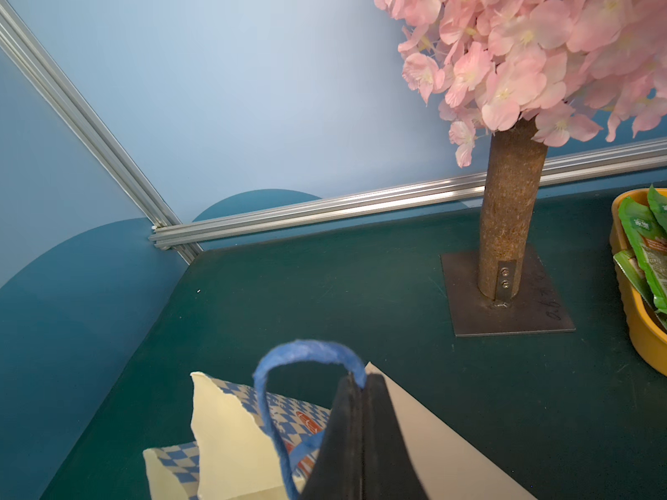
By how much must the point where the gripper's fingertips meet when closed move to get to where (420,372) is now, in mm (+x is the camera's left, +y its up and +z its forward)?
(-109, -103, 271)

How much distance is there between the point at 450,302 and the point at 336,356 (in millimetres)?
365

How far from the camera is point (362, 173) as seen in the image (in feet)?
1.731

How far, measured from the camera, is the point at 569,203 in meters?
0.473

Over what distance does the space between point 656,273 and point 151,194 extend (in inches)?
33.05

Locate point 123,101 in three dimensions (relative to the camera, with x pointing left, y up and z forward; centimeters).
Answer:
(37.4, 24.8, 51.4)

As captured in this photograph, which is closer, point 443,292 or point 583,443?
point 583,443

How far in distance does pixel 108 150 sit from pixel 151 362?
0.386 m

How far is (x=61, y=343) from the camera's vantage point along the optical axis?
19.20 inches

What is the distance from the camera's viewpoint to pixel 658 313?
0.877ft

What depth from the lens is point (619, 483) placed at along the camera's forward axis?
24.5 cm

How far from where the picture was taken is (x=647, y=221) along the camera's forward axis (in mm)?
319

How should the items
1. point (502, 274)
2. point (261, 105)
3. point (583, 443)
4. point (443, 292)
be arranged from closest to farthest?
point (583, 443), point (502, 274), point (443, 292), point (261, 105)

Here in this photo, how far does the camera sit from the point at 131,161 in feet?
1.956

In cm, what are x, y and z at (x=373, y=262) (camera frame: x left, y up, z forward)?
(-7.8, -2.1, 53.2)

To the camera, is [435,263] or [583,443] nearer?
[583,443]

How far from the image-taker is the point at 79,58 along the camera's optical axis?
1.558ft

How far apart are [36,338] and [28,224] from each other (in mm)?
164

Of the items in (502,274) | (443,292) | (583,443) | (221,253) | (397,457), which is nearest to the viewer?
(397,457)

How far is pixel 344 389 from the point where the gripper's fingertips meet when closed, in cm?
1.5

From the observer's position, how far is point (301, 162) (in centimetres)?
53.8

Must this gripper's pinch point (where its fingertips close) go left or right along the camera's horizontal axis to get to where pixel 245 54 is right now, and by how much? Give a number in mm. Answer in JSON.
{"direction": "left", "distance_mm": 142}

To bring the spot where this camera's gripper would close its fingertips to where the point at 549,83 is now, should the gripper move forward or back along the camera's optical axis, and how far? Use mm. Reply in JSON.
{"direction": "forward", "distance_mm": 69}

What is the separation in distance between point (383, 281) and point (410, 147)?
223mm

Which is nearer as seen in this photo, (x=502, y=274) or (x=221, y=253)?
(x=502, y=274)

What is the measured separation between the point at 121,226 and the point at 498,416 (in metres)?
0.715

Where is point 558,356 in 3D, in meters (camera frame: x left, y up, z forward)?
(-0.271, -0.119, 0.325)
